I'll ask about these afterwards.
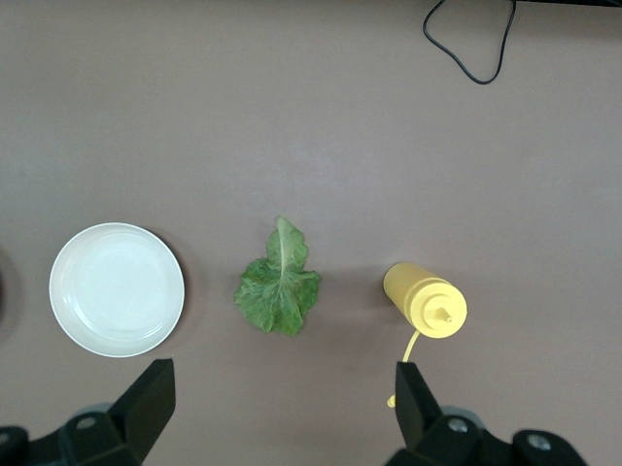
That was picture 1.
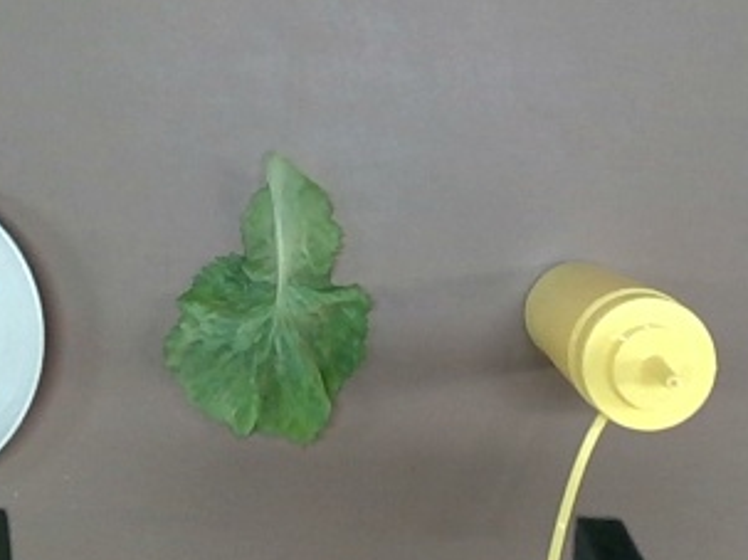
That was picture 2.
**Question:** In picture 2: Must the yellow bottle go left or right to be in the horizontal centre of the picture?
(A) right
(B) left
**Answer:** B

